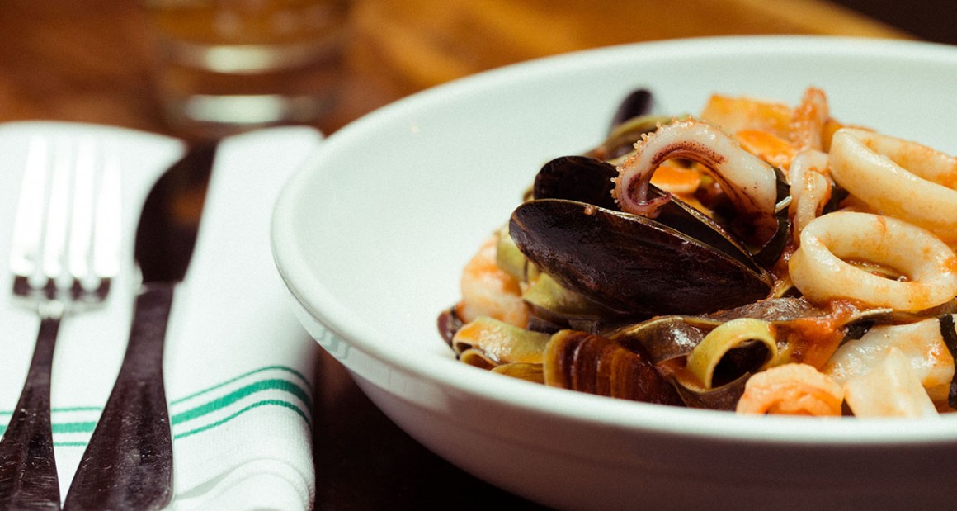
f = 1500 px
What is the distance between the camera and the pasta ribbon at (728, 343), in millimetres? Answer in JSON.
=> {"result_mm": 344}
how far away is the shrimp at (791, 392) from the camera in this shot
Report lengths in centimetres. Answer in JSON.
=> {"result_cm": 32.4}
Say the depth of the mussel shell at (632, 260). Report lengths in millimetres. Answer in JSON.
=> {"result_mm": 356}
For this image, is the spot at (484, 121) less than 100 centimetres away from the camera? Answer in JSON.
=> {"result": true}
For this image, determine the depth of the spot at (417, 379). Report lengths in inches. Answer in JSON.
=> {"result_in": 12.3}
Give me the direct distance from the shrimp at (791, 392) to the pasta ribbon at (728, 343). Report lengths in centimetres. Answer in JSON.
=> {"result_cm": 2.4}
